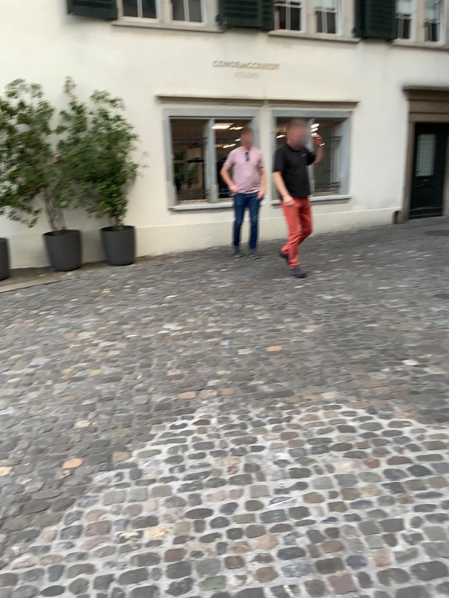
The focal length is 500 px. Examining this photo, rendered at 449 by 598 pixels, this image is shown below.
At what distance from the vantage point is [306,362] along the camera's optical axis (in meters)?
3.70

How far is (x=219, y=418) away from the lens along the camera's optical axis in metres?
2.98

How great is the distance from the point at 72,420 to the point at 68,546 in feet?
3.55

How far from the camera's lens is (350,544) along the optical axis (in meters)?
1.96

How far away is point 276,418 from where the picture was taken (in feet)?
9.63

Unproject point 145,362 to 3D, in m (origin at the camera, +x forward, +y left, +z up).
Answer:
(3.88, 0.63, -0.50)

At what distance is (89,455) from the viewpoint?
8.77 ft

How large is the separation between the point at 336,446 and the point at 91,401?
161 centimetres

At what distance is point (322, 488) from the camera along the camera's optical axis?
2281 mm

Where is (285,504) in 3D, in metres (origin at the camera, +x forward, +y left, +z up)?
(2.19, -0.26, -0.91)

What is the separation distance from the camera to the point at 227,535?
6.70 feet

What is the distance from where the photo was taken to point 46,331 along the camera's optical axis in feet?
15.4

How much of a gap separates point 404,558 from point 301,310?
10.1ft

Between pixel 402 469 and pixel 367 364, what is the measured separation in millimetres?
1268

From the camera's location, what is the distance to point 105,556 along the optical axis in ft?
6.50

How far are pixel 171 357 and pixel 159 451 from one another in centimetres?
132

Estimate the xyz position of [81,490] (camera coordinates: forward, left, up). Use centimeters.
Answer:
(239, 69, -93)

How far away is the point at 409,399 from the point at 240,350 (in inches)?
54.9
